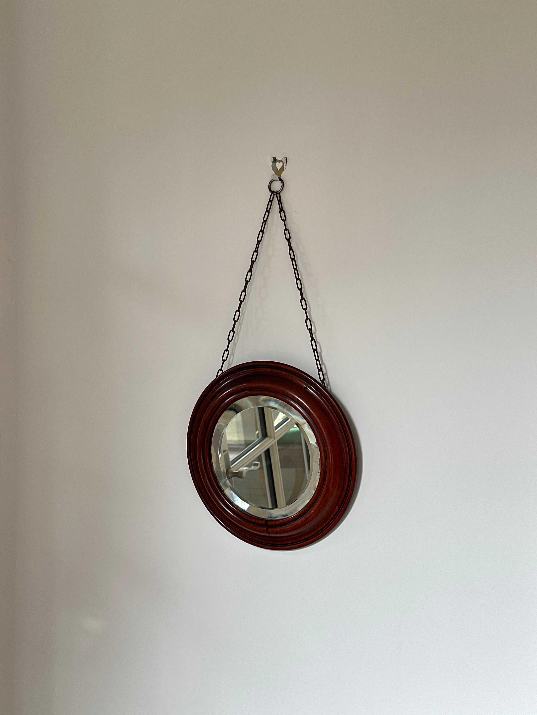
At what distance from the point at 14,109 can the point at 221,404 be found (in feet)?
3.08

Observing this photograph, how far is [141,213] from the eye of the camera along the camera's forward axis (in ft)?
4.05

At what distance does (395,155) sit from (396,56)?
184mm

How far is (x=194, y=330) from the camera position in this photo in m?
1.20

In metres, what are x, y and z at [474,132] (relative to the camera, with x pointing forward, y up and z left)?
(0.97, 0.41, -0.38)

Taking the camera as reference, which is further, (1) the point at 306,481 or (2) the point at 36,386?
(2) the point at 36,386

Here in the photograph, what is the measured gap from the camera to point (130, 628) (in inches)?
49.8

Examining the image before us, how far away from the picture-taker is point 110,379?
128 centimetres

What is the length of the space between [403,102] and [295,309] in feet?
1.46

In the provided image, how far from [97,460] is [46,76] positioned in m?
0.96

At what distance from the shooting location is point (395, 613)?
1.03 meters

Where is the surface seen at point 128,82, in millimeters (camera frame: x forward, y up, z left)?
(1244, 645, 328)

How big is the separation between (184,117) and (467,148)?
2.02 ft

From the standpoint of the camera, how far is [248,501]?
111 cm

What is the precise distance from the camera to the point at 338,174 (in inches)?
41.6

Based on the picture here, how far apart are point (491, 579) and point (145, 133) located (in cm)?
118

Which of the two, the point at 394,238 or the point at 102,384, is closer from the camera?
the point at 394,238

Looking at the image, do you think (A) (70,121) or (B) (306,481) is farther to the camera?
(A) (70,121)

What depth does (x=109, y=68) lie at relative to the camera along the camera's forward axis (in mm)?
1259

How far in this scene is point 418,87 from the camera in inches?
39.4

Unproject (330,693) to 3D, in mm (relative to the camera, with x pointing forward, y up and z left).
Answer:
(1079, -683, -127)
